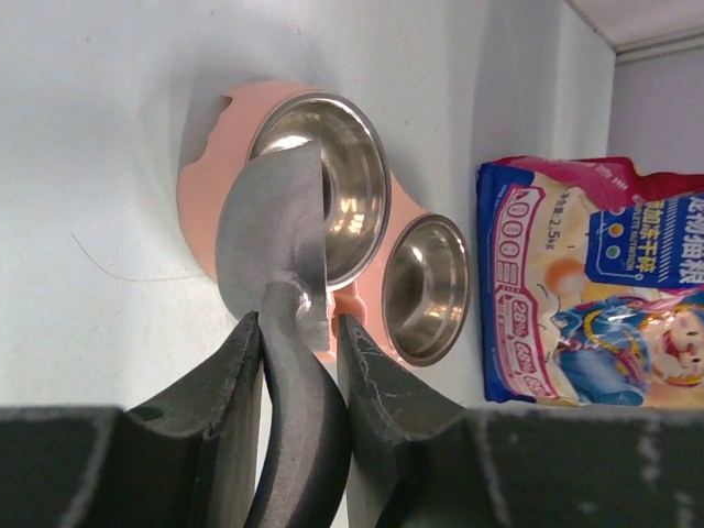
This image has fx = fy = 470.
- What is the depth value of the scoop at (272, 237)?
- approximately 15.3 cm
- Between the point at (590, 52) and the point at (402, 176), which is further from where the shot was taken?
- the point at (590, 52)
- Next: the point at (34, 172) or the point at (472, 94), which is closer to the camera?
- the point at (34, 172)
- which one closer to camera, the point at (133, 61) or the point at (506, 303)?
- the point at (133, 61)
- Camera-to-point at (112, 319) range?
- approximately 27.3 cm
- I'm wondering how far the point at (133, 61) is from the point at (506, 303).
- approximately 43.1 cm
